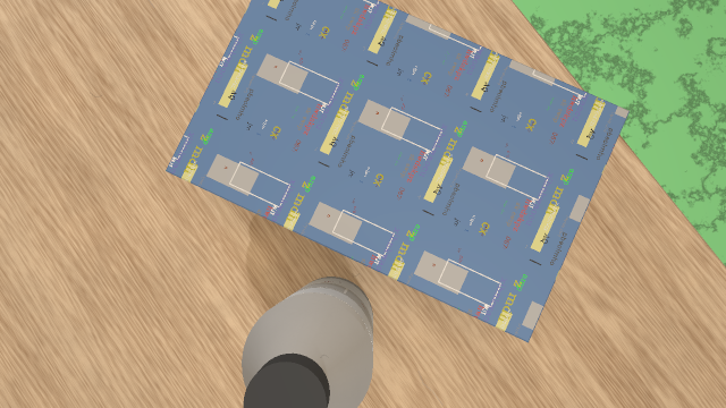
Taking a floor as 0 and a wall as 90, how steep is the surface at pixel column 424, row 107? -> 0 degrees
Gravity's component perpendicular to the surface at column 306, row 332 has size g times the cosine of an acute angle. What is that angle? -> 64 degrees
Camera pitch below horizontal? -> 85 degrees
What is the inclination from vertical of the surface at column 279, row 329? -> 26 degrees
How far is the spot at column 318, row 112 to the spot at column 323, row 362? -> 16 cm
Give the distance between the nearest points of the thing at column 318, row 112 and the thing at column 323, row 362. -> 2 cm
